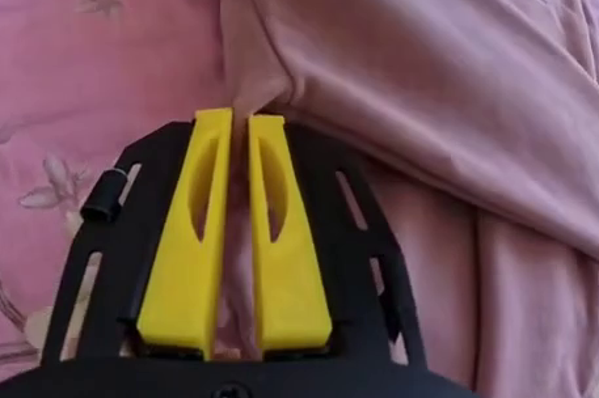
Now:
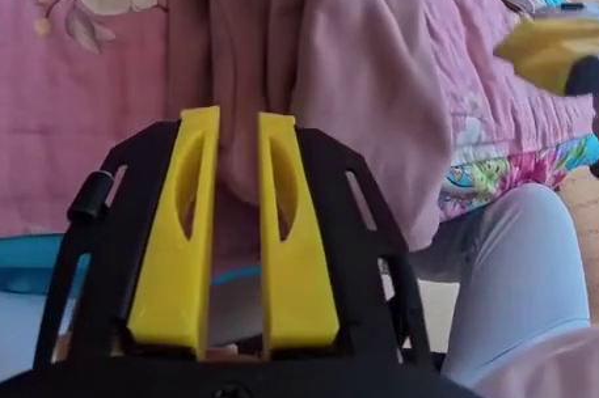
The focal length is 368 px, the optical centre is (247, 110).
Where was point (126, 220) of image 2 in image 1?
on the gripper
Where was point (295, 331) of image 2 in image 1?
on the gripper
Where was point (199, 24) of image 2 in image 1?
hidden
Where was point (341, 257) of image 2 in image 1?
on the gripper
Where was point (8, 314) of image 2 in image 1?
out of view
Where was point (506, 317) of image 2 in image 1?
out of view
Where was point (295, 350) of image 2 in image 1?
on the gripper
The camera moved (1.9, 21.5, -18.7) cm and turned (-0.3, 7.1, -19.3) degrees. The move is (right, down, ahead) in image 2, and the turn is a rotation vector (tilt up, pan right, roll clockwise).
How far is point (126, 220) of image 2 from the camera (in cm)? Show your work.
Same point in image 1: it moves with the camera, so can't triangulate
Depth ≈ 8.0 cm
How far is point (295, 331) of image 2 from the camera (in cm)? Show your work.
Same point in image 1: it moves with the camera, so can't triangulate
Depth ≈ 6.1 cm
